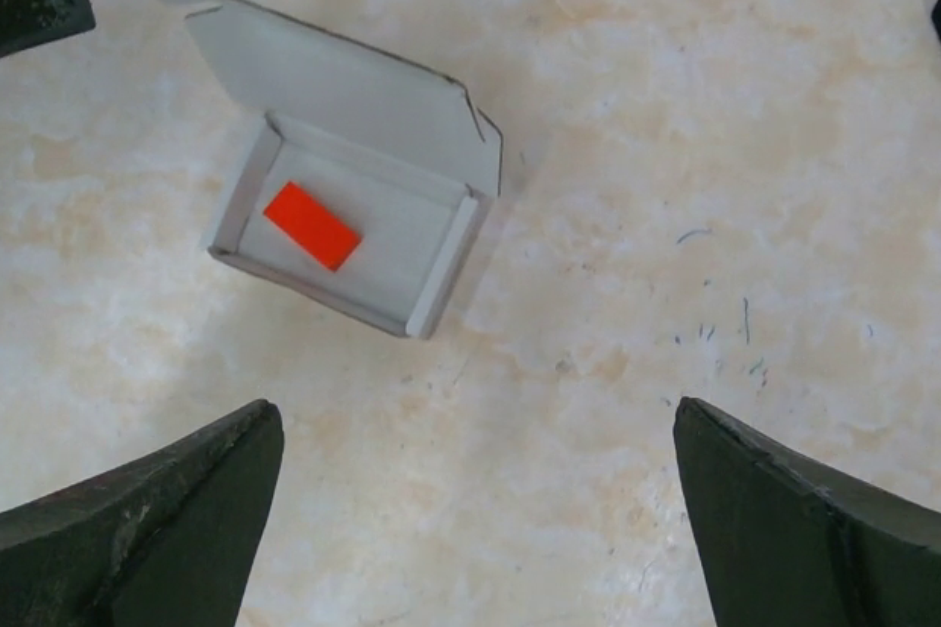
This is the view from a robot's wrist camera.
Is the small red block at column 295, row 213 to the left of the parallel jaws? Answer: yes
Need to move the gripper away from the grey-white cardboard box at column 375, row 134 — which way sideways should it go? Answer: right
